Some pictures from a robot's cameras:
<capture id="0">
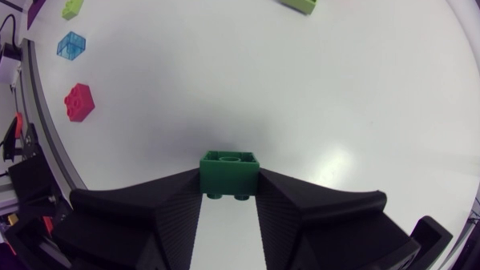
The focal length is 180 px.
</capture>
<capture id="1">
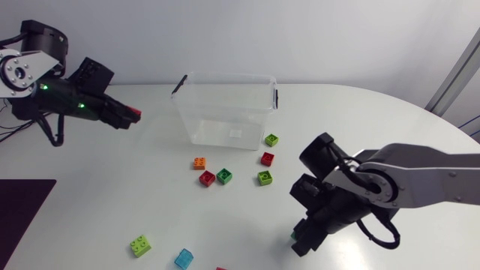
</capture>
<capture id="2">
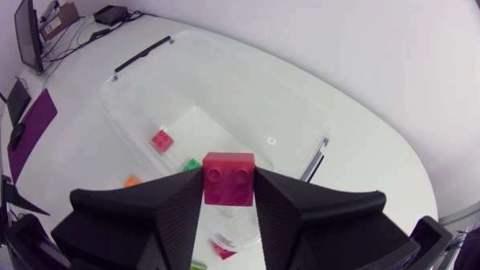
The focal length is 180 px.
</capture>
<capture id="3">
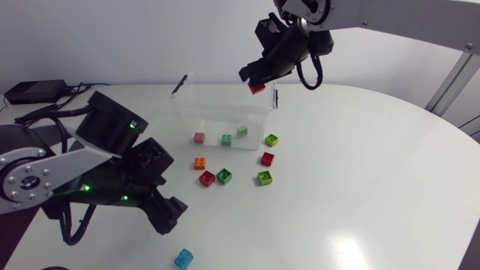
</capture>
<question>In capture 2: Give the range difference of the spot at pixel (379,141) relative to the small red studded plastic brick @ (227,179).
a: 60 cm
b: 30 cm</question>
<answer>b</answer>
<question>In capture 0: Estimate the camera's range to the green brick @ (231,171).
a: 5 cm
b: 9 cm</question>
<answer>b</answer>
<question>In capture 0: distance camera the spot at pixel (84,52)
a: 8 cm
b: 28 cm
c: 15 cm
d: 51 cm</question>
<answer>c</answer>
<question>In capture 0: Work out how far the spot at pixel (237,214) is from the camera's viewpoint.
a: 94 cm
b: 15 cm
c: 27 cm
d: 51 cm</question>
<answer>b</answer>
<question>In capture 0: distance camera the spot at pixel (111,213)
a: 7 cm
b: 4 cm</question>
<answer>b</answer>
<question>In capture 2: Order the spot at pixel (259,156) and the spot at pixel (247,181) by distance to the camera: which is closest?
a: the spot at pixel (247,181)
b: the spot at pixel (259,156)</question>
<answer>a</answer>
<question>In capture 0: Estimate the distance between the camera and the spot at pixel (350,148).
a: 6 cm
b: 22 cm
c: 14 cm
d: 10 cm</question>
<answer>c</answer>
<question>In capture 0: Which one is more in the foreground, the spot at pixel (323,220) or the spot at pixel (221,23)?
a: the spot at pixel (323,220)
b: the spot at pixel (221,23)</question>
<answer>a</answer>
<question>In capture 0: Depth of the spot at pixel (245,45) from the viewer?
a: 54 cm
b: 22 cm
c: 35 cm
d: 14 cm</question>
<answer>d</answer>
